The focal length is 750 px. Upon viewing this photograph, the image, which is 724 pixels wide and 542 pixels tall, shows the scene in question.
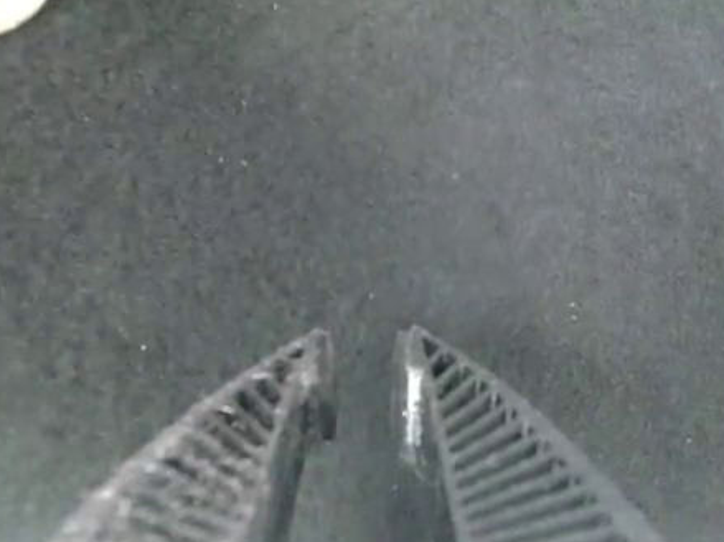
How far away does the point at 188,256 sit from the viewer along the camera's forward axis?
0.163 m

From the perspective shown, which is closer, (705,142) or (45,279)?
(45,279)

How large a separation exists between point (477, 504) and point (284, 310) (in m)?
0.079

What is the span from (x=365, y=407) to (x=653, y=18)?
130 mm

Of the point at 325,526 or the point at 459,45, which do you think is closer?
the point at 325,526

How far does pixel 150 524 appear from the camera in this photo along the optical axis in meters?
0.091

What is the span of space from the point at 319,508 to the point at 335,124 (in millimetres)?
85

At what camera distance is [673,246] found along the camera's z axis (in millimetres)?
184

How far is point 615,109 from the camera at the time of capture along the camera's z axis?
0.190m

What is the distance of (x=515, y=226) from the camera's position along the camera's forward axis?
177mm

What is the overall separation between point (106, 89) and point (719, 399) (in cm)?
15.9

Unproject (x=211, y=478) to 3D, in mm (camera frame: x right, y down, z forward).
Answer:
(-19, 27, 98)

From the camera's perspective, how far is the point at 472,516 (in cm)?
9.2

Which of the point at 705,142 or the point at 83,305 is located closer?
the point at 83,305

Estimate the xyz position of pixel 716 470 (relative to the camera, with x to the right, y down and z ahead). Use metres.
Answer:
(0.082, 0.046, 0.173)

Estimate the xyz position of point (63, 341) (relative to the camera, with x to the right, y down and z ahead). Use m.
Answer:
(-0.060, 0.014, 0.155)

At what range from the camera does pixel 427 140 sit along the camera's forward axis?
17.9 cm

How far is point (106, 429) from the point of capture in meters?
0.152

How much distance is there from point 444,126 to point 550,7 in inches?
1.84

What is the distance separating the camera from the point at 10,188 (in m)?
0.160

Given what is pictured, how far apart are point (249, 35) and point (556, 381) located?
0.108 meters
